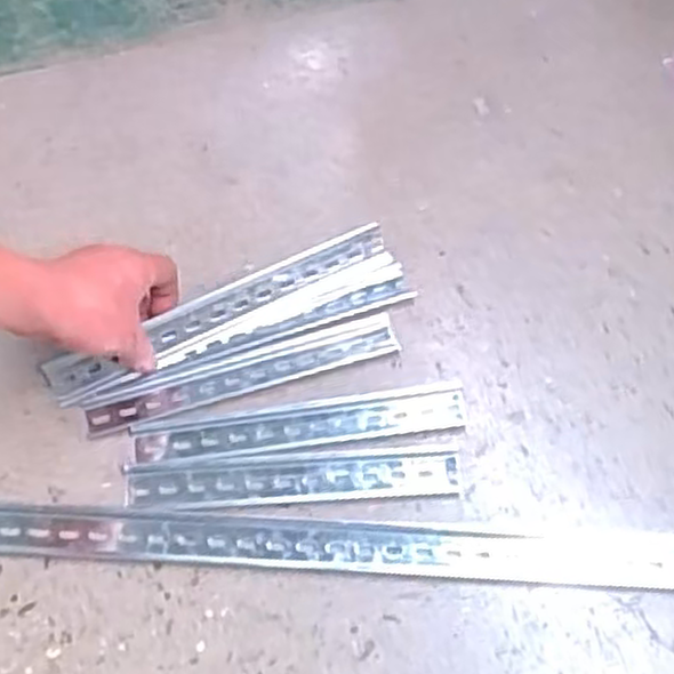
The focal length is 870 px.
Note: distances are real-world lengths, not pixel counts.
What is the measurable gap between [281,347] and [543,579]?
0.255 metres

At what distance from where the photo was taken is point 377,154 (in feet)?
2.589

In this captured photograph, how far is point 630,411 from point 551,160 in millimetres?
245

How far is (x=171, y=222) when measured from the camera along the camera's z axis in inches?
29.19

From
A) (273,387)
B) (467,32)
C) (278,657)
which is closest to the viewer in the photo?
(278,657)

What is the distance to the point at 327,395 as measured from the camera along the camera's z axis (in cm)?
65.3

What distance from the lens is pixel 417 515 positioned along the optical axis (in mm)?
607

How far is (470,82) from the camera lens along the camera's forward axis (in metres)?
0.828

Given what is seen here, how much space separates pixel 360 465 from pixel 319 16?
487 millimetres

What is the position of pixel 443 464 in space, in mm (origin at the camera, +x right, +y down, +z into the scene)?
(77, 91, 626)

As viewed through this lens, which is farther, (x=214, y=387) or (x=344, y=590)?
(x=214, y=387)

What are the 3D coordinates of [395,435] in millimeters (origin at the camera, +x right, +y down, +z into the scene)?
(43, 72, 638)

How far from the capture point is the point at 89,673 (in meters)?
0.552

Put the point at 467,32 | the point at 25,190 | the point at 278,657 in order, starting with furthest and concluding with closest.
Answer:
the point at 467,32 → the point at 25,190 → the point at 278,657

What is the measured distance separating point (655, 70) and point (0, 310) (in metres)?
0.651

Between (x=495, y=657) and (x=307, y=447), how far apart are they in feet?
0.624

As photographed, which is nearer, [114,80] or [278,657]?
[278,657]

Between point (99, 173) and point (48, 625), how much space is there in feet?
1.251

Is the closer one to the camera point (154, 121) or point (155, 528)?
point (155, 528)

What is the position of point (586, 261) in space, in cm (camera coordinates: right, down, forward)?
(20.8, -6.3, 71.9)

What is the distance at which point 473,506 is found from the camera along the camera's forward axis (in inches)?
24.13

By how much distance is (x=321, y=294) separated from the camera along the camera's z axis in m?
0.693

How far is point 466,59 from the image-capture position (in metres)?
0.847
